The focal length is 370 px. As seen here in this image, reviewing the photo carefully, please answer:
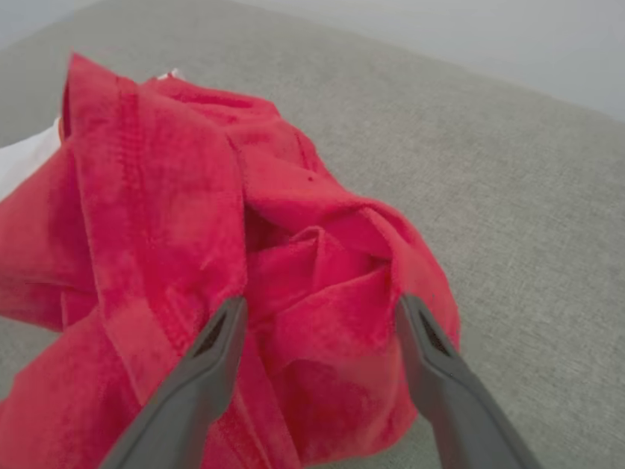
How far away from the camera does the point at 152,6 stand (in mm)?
406

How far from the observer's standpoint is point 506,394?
154mm

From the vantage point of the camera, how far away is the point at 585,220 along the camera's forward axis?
0.668 feet

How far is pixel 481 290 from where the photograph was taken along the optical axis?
0.181 metres

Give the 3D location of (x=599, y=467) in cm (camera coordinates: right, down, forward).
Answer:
(11.1, 9.0, 13.8)

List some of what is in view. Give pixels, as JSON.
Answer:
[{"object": "garment", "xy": [170, 220]}]

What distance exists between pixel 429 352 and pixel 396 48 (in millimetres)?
301

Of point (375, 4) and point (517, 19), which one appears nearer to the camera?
point (517, 19)

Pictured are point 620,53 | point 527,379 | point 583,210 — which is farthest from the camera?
point 620,53

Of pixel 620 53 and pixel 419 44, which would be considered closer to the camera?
pixel 620 53

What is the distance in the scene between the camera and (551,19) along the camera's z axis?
1.203 feet

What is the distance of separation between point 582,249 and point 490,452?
0.571 ft

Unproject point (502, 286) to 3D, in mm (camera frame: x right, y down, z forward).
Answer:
(93, 26, 181)

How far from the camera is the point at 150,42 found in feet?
1.165

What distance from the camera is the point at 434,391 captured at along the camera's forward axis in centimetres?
7.7

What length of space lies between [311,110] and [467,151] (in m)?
0.112

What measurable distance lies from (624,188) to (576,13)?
0.237 metres

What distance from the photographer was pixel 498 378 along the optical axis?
0.519 ft
